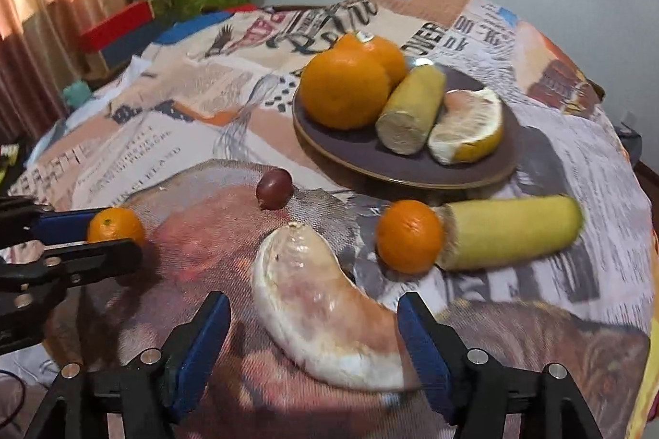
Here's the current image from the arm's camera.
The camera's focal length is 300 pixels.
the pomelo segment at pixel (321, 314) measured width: 4.2 cm
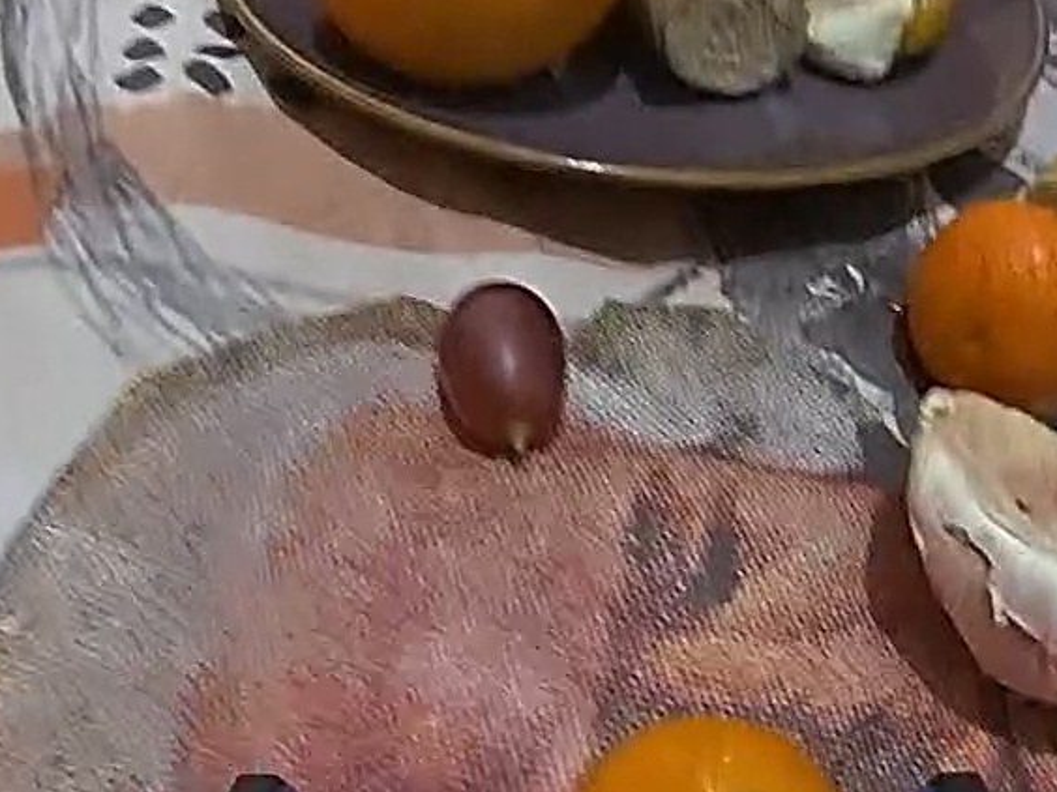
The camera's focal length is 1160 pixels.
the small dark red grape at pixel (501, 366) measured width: 2.0 cm
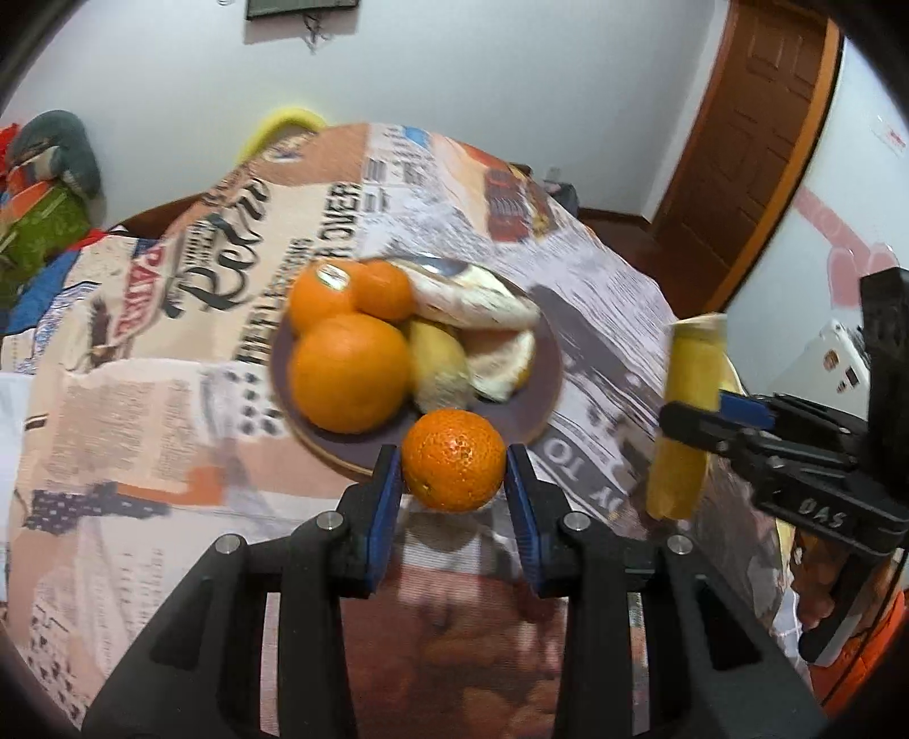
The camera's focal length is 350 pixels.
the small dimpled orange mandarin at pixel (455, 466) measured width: 3.4 cm
